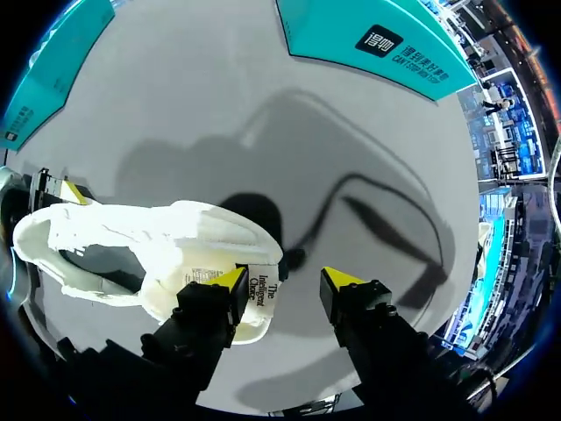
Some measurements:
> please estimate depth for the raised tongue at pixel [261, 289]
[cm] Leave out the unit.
12.5
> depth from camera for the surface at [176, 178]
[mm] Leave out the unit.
168
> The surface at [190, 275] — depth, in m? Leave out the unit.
0.121
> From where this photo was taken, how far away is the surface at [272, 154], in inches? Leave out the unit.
7.6
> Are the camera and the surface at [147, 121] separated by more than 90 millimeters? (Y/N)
Y
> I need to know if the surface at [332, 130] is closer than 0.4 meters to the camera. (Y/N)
Y
